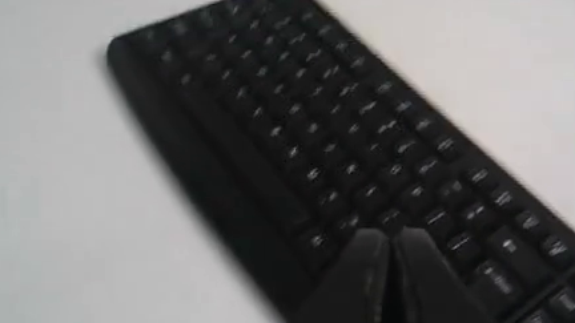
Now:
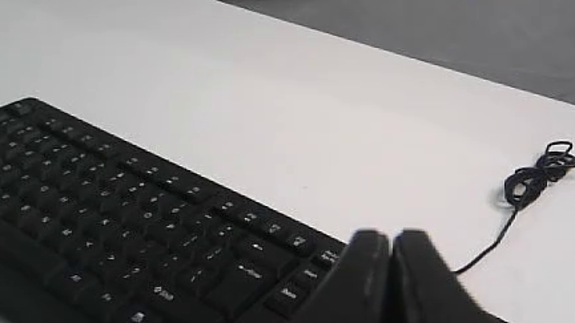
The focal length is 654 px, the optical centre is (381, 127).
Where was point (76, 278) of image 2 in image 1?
[317, 241]
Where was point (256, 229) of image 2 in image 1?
[509, 218]
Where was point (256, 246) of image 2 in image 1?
[507, 244]
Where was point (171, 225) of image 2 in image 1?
[417, 189]
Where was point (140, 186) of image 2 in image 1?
[390, 126]
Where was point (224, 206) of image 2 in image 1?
[476, 175]
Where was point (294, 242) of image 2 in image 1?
[552, 250]
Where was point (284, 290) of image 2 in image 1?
[534, 319]
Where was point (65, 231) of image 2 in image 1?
[311, 175]
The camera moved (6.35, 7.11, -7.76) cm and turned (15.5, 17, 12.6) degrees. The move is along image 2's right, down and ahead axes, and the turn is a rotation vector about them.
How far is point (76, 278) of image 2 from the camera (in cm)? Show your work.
Match in image 1: (317, 241)
Lens distortion: small
Corrected for the turn = (317, 241) rotated by (-15.5, -17, -12.6) degrees = (147, 492)
Parallax in y = 492 − 278 = 214 px
Pixels from centre = 492 − 127 = 365 px
Depth = (focal length × move down − pixels from centre × move ahead) / parallax = (654 × 7.11 − 365 × (-7.76)) / 214 = (4649.94 − (-2832.4)) / 214 = 7482.34 / 214 = 35.0 cm
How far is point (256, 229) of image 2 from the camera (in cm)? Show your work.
Match in image 1: (509, 218)
Lens distortion: small
Corrected for the turn = (509, 218) rotated by (-15.5, -17, -12.6) degrees = (354, 395)
Parallax in y = 395 − 229 = 166 px
Pixels from centre = 395 − 127 = 268 px
Depth = (focal length × move down − pixels from centre × move ahead) / parallax = (654 × 7.11 − 268 × (-7.76)) / 166 = (4649.94 − (-2079.68)) / 166 = 6729.62 / 166 = 40.5 cm
